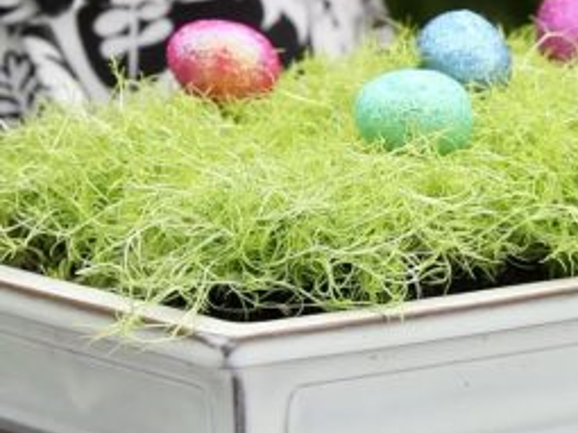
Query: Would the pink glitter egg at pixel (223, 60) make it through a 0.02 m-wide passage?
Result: No.
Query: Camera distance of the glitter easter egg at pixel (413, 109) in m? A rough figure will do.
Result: ~1.6 m.
